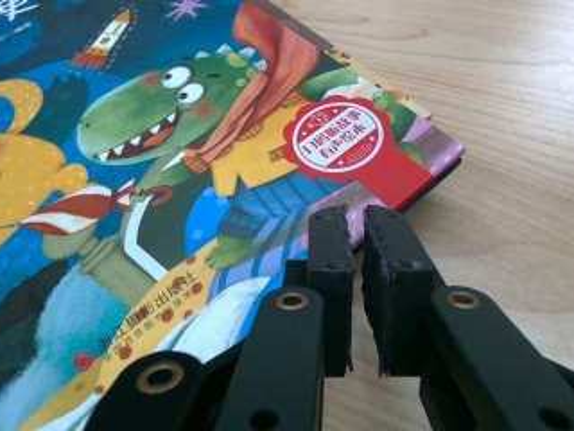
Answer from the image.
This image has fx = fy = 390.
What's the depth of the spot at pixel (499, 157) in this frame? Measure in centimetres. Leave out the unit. 14.5
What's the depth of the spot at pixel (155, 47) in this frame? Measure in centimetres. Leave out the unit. 18.4
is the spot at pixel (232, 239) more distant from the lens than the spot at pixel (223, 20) No
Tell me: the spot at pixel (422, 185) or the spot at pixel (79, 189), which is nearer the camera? spot at pixel (422, 185)
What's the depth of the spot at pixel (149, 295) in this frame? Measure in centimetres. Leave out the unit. 10.4
